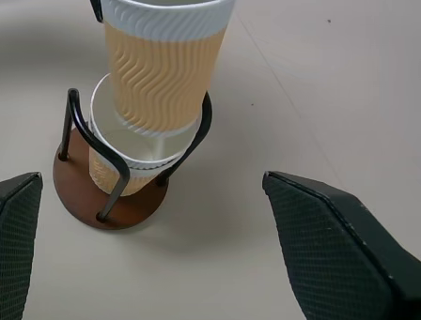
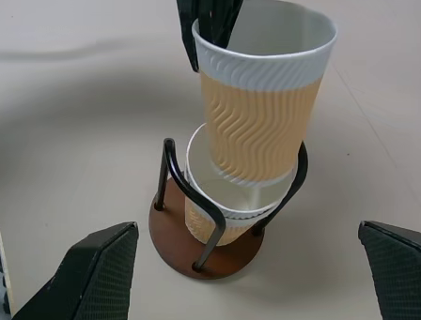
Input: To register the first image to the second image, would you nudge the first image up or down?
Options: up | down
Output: down
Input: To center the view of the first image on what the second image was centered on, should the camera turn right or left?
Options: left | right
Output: left
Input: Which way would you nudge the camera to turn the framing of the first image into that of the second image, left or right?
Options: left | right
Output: left
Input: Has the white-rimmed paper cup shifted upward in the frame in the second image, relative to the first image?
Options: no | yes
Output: no
